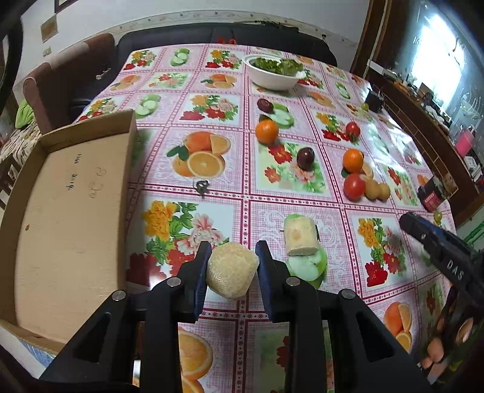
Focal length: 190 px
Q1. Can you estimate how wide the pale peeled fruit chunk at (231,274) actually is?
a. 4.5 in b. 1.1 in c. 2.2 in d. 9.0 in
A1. b

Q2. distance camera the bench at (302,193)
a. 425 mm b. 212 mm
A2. b

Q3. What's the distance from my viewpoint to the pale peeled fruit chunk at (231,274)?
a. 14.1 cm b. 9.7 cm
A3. b

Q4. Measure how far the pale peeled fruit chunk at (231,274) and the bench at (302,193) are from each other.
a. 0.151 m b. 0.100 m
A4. a

